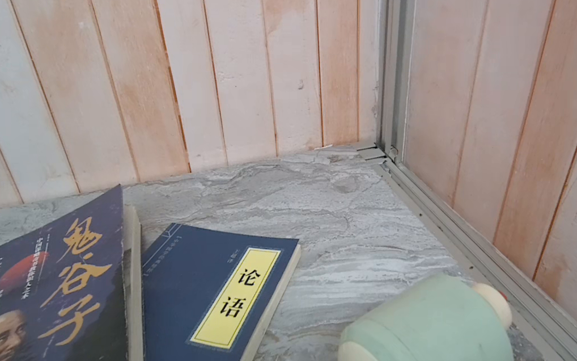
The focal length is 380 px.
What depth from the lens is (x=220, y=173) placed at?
0.473 m

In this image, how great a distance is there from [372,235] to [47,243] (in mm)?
278

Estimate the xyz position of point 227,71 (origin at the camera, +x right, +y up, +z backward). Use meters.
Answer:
(-0.072, 0.122, -0.468)

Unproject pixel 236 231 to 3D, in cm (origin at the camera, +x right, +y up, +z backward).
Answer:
(-5.0, -4.6, -37.5)

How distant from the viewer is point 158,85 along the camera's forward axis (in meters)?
0.463

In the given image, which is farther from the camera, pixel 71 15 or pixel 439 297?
pixel 71 15

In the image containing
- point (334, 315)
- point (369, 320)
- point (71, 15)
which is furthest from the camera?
point (71, 15)

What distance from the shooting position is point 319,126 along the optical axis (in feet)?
1.678

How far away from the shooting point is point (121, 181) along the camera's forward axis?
0.499 m

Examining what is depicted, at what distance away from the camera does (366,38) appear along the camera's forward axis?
47.7cm

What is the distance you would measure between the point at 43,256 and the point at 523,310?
387 millimetres

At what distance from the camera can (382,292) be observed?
290 mm

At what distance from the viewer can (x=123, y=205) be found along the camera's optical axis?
348 mm

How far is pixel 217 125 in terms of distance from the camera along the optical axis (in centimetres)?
49.0

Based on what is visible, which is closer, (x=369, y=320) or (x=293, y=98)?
(x=369, y=320)

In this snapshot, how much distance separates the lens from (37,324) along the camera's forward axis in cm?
26.0

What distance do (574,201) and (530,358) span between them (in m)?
0.127

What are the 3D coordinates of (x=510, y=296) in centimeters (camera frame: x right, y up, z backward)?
(18.6, -9.0, -30.2)

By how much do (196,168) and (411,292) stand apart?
382 mm

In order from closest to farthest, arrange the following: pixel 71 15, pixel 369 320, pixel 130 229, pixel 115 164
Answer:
pixel 369 320
pixel 130 229
pixel 71 15
pixel 115 164

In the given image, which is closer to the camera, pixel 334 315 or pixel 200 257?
pixel 334 315

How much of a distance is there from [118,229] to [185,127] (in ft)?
0.655

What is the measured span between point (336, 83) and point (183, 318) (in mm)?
332
